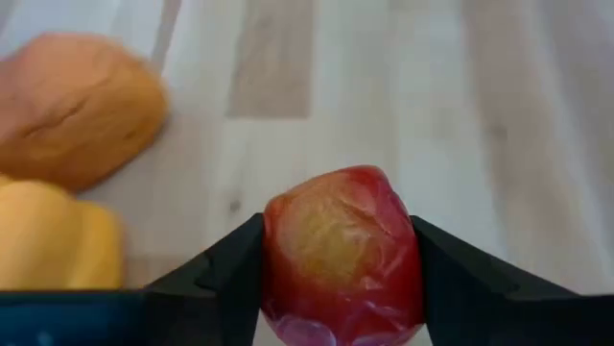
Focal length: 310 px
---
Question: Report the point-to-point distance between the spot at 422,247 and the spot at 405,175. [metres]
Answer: 0.061

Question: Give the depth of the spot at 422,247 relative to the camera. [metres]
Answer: 0.088

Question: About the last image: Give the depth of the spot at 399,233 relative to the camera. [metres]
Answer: 0.085

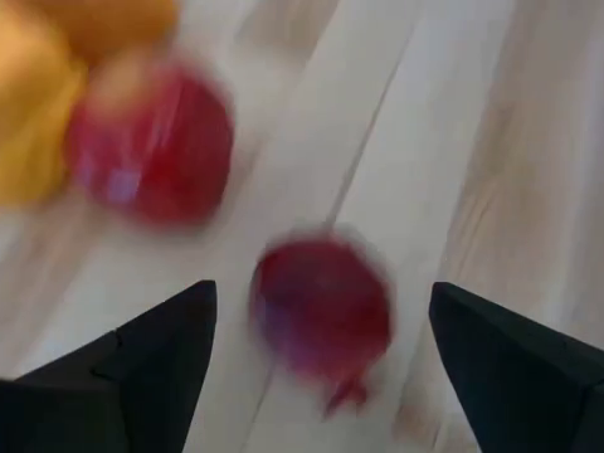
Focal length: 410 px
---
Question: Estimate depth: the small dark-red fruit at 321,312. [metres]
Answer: 0.114

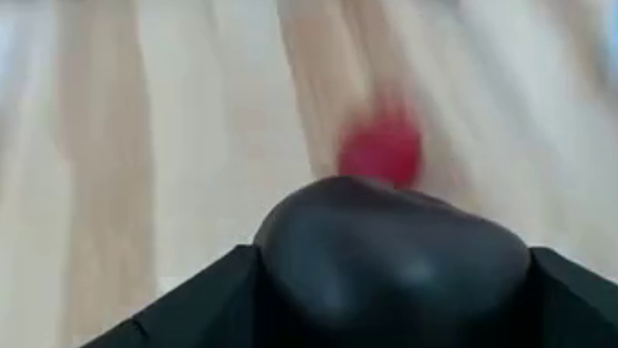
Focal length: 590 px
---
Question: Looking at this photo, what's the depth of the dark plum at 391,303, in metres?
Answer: 0.084

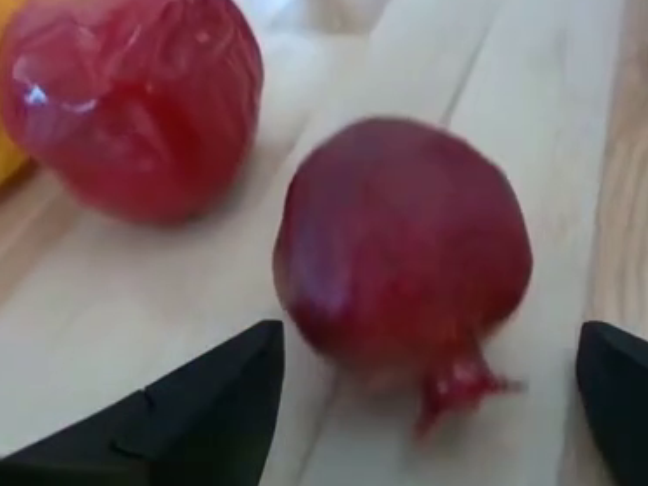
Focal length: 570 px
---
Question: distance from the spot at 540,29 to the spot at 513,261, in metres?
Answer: 0.133

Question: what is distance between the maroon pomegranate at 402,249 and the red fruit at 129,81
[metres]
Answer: 0.076

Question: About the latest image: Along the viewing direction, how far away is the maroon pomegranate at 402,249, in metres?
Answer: 0.088

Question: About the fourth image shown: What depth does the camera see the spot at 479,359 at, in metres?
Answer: 0.090

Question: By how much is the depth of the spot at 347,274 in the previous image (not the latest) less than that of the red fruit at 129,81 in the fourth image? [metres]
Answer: 0.040

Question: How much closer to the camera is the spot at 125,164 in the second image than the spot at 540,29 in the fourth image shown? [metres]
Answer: 0.061

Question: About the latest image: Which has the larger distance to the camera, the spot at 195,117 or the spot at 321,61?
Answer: spot at 321,61

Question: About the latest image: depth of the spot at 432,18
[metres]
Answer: 0.211

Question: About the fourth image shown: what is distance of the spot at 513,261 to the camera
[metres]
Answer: 0.093

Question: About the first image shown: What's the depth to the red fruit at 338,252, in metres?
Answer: 0.081

